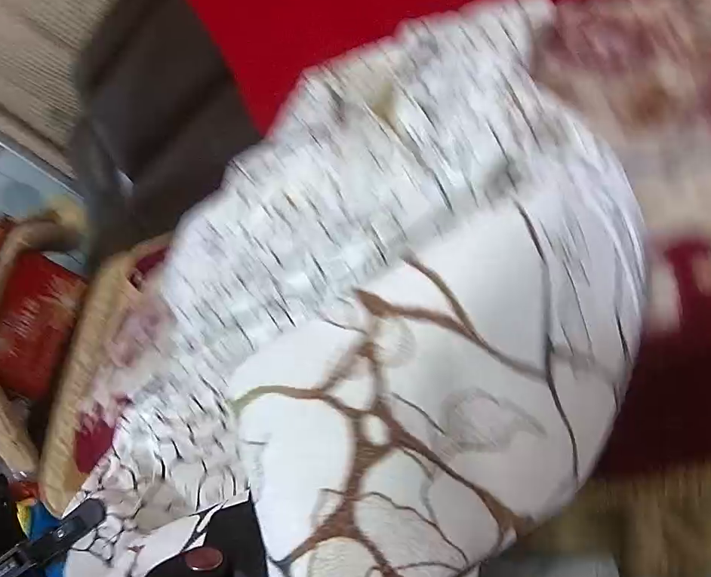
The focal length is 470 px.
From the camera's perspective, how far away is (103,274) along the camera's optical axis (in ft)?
3.015

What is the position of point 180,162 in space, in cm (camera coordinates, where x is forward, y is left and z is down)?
(83.1, 32.8, -25.0)

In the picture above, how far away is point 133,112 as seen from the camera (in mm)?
861

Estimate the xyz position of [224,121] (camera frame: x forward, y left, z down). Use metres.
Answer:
(0.746, 0.215, -0.294)

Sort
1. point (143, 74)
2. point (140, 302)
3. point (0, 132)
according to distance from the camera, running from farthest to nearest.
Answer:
point (0, 132)
point (143, 74)
point (140, 302)

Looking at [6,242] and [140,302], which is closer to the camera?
[140,302]

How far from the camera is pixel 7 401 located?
0.727 m

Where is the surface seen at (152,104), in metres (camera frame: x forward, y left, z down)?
(0.828, 0.392, -0.385)

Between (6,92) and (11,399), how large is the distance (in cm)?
100.1

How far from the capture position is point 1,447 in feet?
2.268

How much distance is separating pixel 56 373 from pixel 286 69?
77.8cm

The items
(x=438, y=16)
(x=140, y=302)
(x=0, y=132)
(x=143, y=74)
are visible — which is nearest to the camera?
(x=438, y=16)

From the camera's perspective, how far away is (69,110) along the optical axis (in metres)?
1.051

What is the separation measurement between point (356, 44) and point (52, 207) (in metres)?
0.870

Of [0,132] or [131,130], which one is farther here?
[0,132]

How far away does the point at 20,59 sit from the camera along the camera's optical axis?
0.980 meters

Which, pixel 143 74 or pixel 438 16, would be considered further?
pixel 143 74

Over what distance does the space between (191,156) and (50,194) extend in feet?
2.555

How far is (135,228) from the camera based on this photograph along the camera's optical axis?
38.07 inches

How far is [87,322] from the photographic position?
33.73 inches

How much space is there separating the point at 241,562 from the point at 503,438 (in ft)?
0.190

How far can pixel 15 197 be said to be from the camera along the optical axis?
1.141 metres

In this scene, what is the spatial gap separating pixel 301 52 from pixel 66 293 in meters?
0.737
